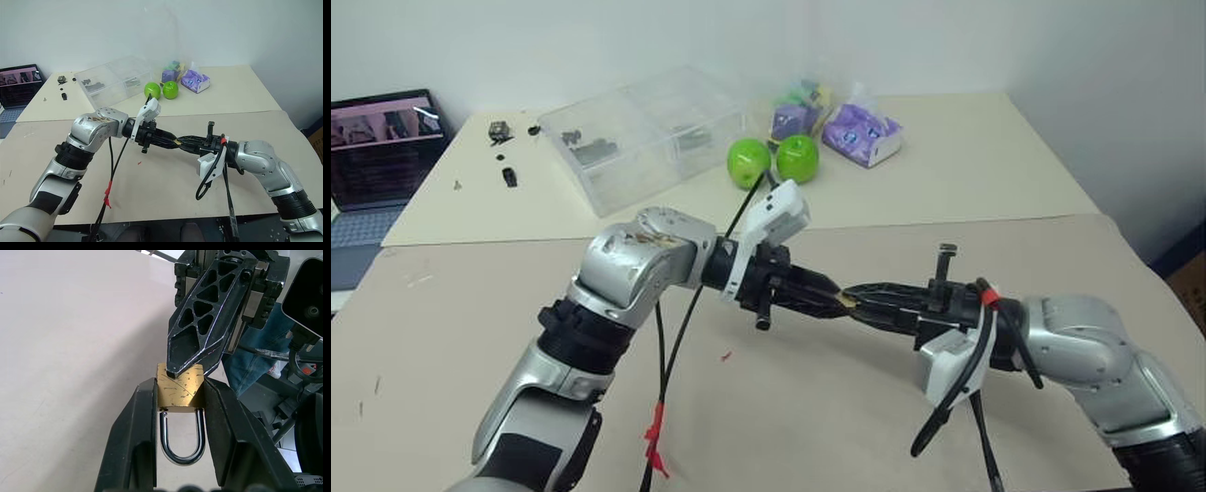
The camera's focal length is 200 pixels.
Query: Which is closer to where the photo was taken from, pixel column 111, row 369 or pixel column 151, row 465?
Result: pixel column 151, row 465
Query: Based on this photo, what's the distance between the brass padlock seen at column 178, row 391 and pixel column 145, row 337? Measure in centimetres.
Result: 20.5cm
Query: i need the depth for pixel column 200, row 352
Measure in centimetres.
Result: 8.5cm
